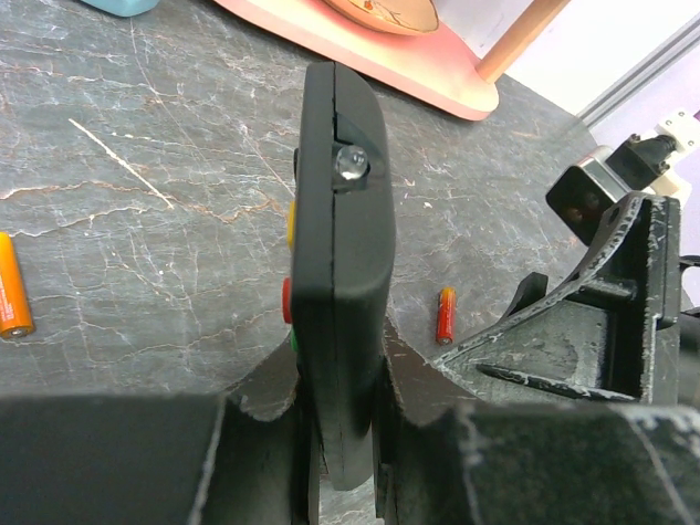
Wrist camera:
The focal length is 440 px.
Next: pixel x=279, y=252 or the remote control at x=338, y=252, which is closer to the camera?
The remote control at x=338, y=252

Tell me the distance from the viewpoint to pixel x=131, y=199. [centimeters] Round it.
22 centimeters

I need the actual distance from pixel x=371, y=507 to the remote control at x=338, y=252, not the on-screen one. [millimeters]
184 millimeters

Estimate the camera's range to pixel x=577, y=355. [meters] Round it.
0.15 meters

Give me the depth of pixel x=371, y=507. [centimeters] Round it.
20 centimeters

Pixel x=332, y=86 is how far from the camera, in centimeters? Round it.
8 centimeters

